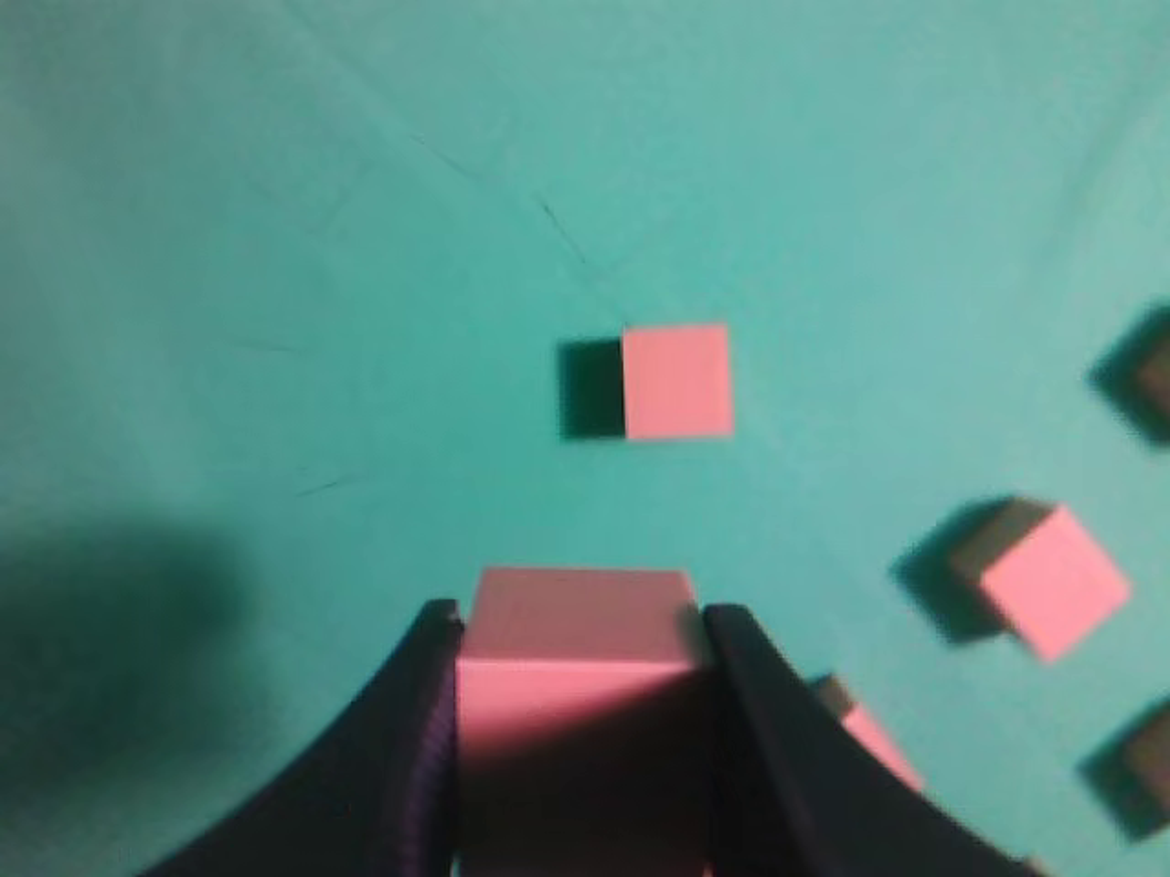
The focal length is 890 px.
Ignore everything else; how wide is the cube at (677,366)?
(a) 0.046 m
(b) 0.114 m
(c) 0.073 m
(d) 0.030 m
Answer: d
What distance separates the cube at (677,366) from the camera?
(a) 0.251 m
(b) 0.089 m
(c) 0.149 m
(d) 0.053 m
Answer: a
